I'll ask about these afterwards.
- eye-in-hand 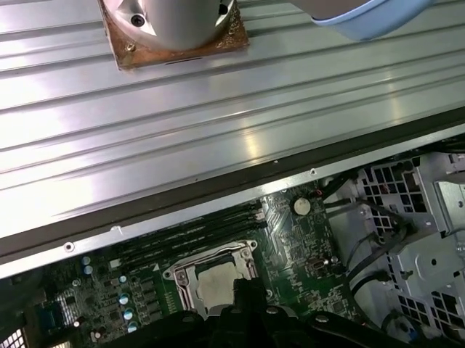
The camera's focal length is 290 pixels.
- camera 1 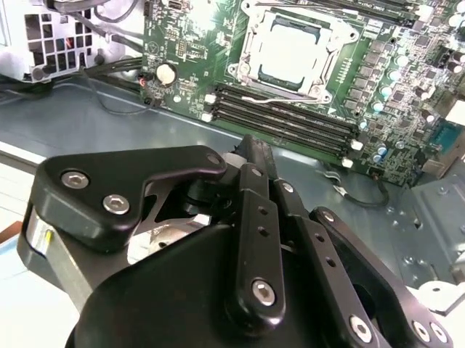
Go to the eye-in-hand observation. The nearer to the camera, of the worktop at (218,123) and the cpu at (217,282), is the cpu.
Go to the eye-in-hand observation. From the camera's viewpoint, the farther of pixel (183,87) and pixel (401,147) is pixel (183,87).
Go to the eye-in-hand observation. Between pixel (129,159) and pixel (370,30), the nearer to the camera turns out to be pixel (370,30).
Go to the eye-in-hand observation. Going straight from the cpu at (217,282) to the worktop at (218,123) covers 0.181 m.
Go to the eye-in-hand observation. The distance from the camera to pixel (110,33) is 0.318 m.
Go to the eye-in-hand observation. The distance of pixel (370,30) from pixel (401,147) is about 0.085 m.
